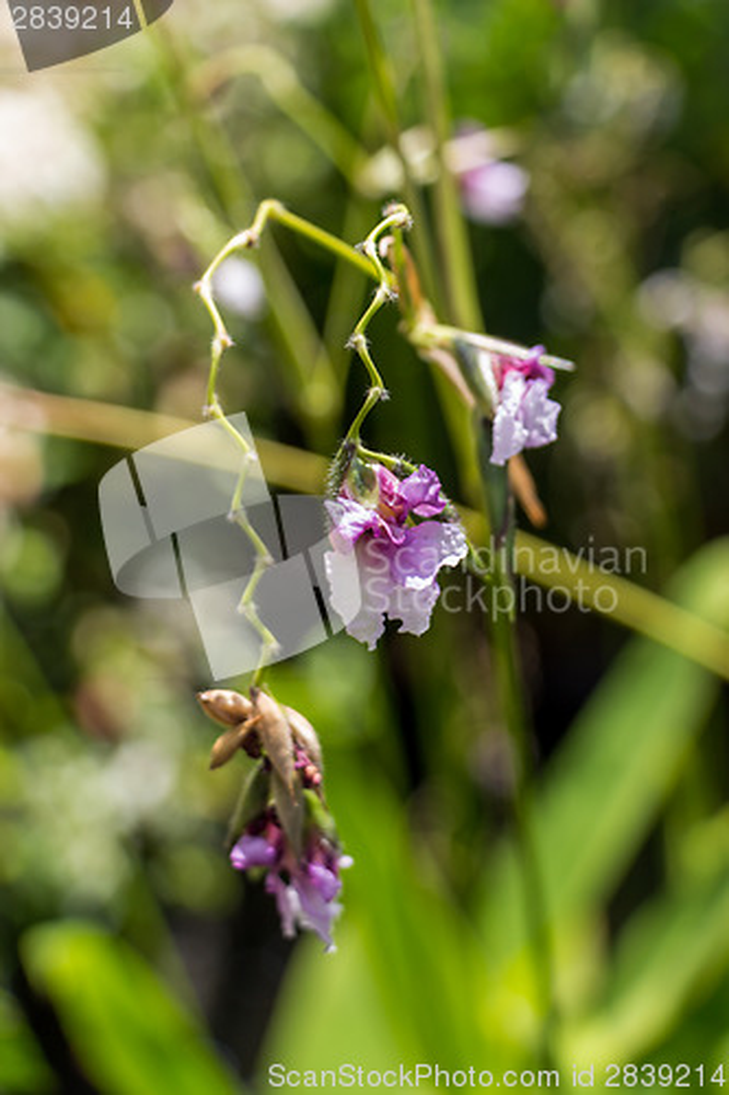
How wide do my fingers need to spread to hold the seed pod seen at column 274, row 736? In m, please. 0.004
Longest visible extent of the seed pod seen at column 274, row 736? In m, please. 0.015
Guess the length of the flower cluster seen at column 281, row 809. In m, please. 0.038
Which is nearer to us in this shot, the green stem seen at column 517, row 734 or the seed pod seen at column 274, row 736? seed pod
